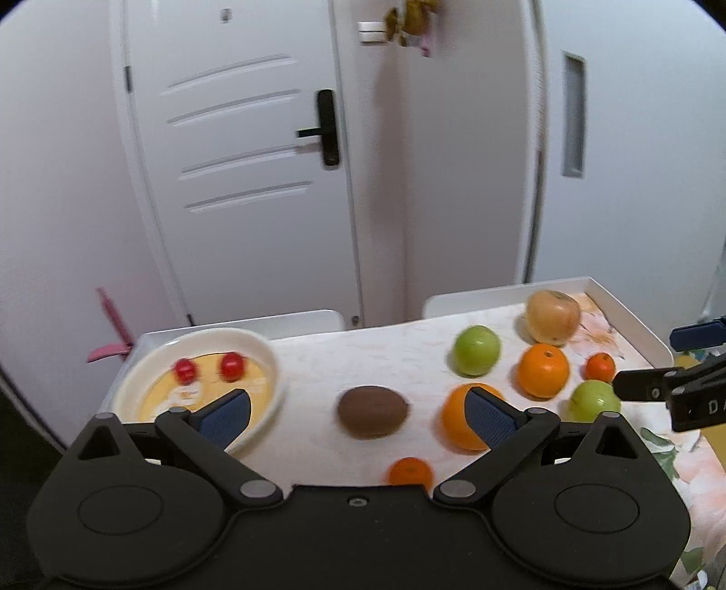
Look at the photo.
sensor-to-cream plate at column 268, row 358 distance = 14.3 inches
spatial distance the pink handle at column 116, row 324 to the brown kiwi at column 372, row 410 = 18.7 inches
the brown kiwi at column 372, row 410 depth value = 11.1 inches
